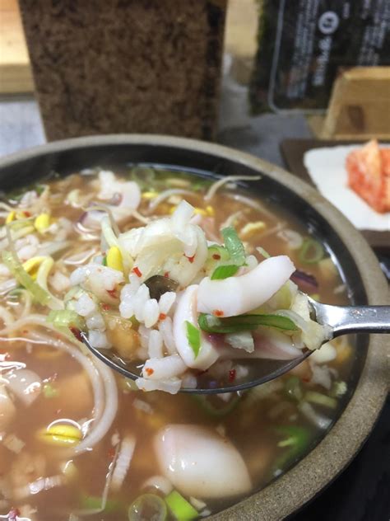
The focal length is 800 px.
Q: Guess how far the sliced green onion at <243, 323> is from the lens.
A: 208 mm
Q: Based on this photo, what's the distance between the white seafood piece at <201, 462> and the sliced green onion at <243, 323>?
A: 42 mm
Q: Tell me the distance from the viewpoint to the white seafood piece at <201, 462>.
A: 220 mm
Q: Could you figure out which of the spot at pixel <1, 186> and the spot at pixel <225, 384> is farther away?
A: the spot at pixel <1, 186>
Q: How far away from the viewer does the spot at pixel <63, 387> sit?
A: 237 mm
Q: The spot at pixel <63, 387> from the spot at pixel <225, 384>, distance?
A: 51 mm
Q: Looking at this photo, what's the depth of the spot at pixel <17, 302>?
A: 259 mm
